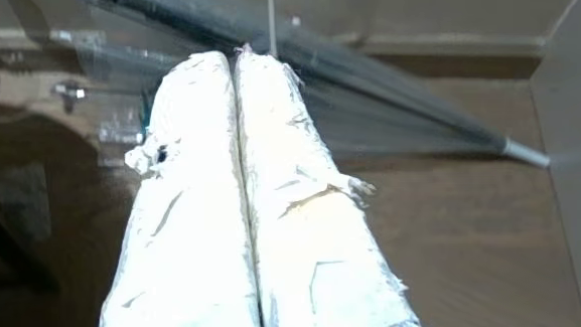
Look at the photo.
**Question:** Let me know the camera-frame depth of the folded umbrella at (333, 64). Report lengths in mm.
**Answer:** 781 millimeters

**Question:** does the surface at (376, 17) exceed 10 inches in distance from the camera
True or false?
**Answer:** True

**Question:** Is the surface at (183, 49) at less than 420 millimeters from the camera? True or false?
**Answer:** False

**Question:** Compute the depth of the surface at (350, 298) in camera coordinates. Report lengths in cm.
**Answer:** 8.0 centimeters

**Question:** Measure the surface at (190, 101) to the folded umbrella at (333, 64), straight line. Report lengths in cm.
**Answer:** 69.5 centimeters

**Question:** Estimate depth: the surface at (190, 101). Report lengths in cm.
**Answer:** 9.7 centimeters

